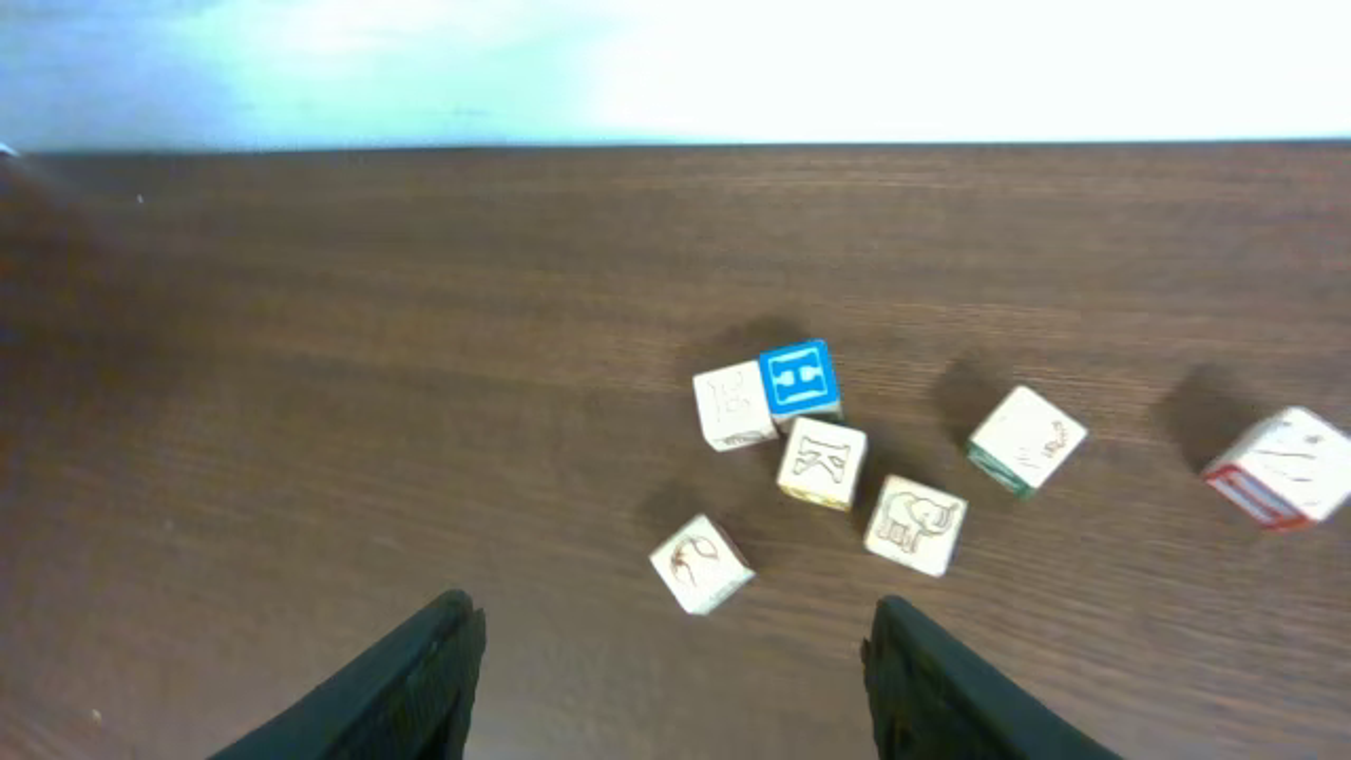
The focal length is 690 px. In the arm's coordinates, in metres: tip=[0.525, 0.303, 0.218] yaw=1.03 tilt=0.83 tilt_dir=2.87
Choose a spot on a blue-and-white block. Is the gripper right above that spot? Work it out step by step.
Blue-and-white block: at (794, 368)
Spot straight below the gripper: (815, 636)
Offset right in the image: about 0.001 m
Offset up in the image: about 0.111 m
Image right, in the arm's axes = (cos(yaw), sin(yaw)) = (cos(1.03), sin(1.03)) = (0.515, 0.857)
Image up, in the arm's axes = (-sin(yaw), cos(yaw)) = (-0.857, 0.515)
Move = offset right * image right + offset up * image up = 0.001 * (0.515, 0.857) + 0.111 * (-0.857, 0.515) = (-0.095, 0.058) m
Goal = tip + move = (0.525, 0.303) + (-0.095, 0.058) = (0.430, 0.361) m
Distance to move = sqrt((-0.095)^2 + 0.058^2) = 0.111 m
Lined up (within 0.02 m)? 0.111 >= 0.02, so no
